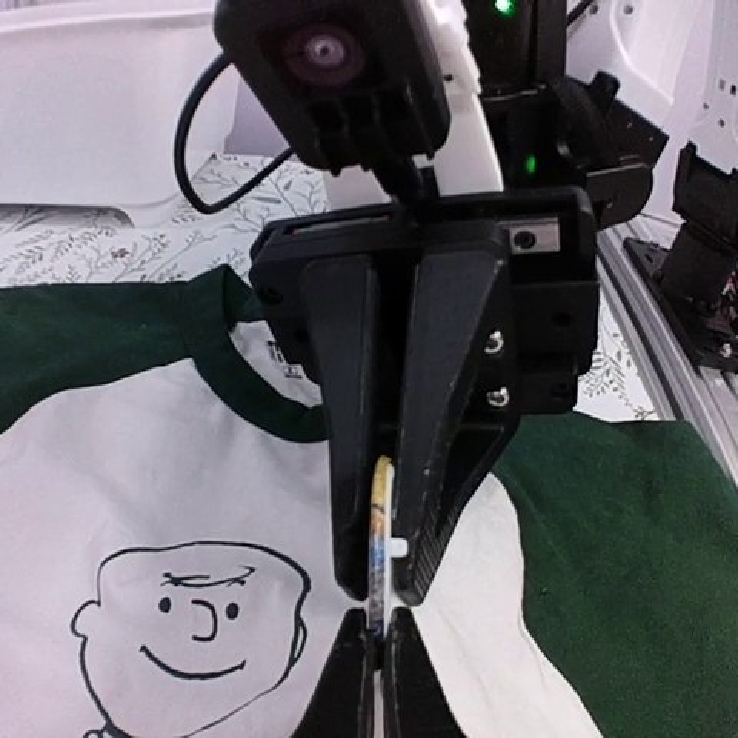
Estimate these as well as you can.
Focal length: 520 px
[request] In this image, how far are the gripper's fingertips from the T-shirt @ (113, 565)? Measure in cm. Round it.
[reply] The separation between the fingertips and the T-shirt measures 14 cm.
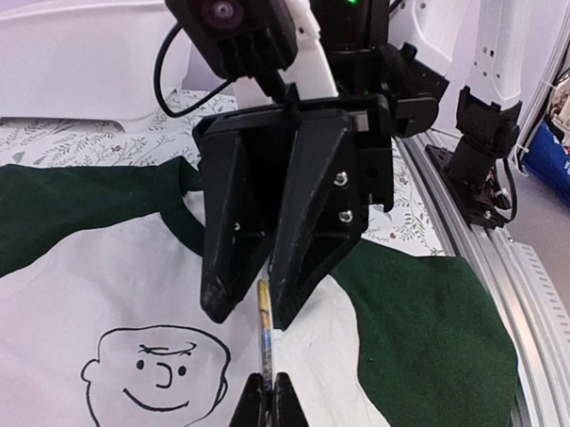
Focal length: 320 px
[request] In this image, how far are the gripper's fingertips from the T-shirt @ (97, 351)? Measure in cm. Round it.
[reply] The separation between the fingertips and the T-shirt measures 13 cm.
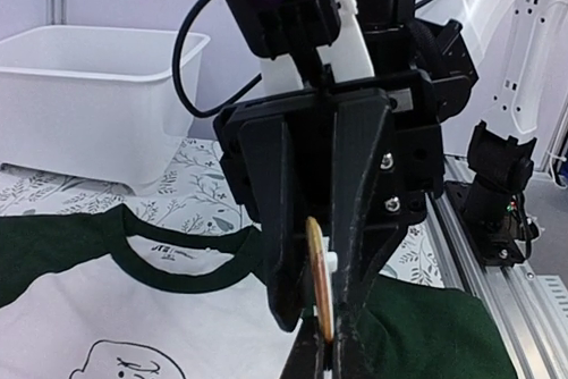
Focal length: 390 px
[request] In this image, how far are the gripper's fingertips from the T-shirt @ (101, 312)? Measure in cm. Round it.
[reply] The separation between the fingertips and the T-shirt measures 30 cm.
